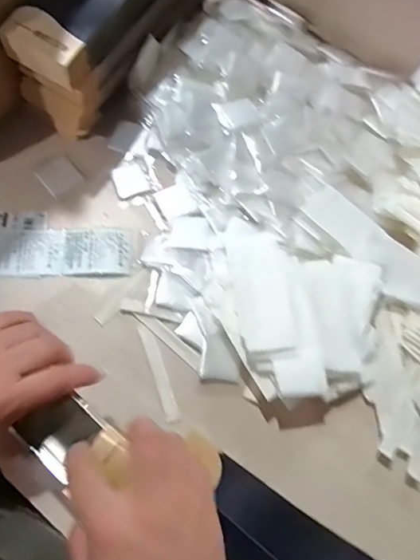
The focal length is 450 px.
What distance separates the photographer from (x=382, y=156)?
0.510m

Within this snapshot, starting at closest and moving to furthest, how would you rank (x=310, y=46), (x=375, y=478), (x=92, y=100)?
(x=375, y=478)
(x=92, y=100)
(x=310, y=46)

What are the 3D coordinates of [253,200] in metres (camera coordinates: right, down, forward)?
(0.045, -0.084, 0.473)

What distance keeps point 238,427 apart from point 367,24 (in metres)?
0.505

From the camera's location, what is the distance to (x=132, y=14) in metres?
0.432

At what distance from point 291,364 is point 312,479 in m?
0.098

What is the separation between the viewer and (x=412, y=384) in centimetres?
43.2

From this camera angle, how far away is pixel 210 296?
0.424 meters

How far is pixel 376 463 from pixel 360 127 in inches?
14.19

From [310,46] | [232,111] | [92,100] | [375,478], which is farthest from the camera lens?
[310,46]

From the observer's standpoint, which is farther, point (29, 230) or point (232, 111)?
point (232, 111)

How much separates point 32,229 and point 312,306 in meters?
0.288

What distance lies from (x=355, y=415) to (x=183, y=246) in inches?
8.79

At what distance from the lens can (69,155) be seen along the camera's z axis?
481 mm

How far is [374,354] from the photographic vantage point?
433mm

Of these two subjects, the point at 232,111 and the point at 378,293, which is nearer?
the point at 378,293

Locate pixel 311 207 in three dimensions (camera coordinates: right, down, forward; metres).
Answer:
(0.102, -0.074, 0.464)

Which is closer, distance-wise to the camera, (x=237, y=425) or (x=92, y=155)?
(x=237, y=425)

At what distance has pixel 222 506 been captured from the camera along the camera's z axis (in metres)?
0.356

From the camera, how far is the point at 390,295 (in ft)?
1.466

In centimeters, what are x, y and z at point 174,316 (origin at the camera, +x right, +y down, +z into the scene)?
(-3.6, 3.5, 43.7)

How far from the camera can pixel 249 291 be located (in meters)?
0.404

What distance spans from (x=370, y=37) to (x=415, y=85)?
92 millimetres
